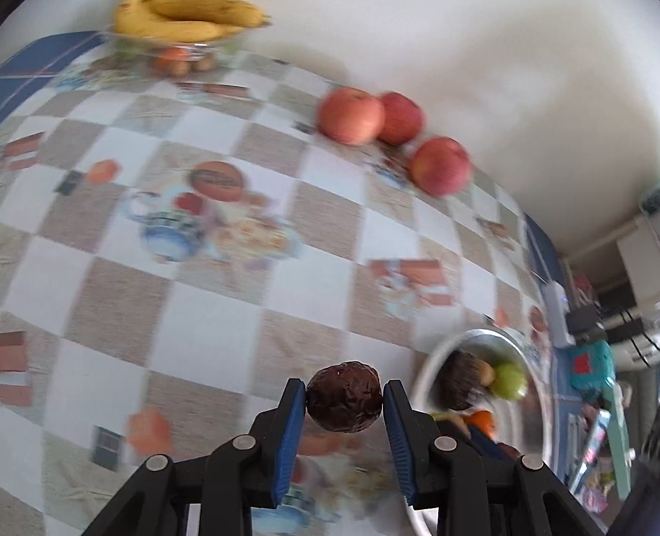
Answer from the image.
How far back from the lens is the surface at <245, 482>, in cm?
Roughly 5.8 cm.
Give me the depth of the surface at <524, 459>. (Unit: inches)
The depth is 2.2 in.
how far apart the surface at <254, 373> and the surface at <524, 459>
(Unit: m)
They're about 0.161 m apart.
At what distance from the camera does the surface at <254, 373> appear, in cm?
17.7 cm from the camera.
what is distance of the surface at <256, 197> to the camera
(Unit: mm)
About 234 mm.
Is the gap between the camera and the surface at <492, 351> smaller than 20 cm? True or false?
false
